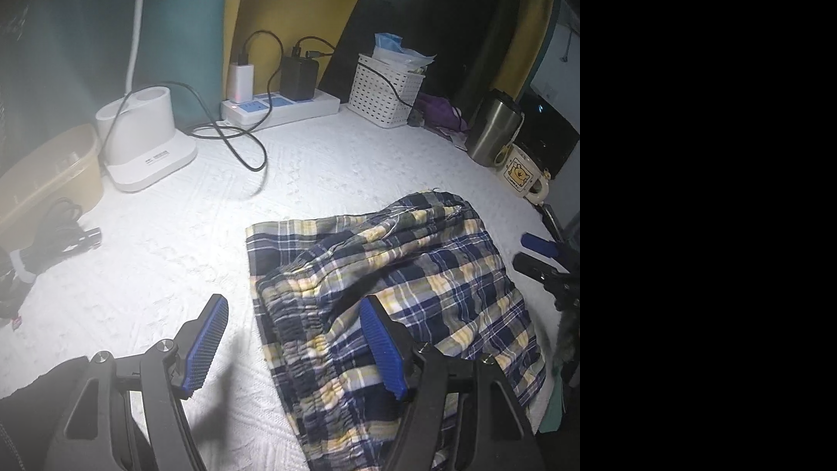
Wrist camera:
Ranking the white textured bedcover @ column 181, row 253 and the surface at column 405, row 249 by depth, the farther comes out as the white textured bedcover @ column 181, row 253.
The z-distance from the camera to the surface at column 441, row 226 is 0.156 m.
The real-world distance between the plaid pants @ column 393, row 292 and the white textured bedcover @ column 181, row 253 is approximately 0.147 m.
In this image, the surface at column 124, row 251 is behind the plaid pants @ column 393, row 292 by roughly 0.038 m.
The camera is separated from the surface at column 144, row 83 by 0.187 m.
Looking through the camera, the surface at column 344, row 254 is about 0.117 m away.
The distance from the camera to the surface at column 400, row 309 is 0.112 m.
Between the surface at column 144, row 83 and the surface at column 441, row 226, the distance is 0.326 m.
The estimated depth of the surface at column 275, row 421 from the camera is 0.106 m.
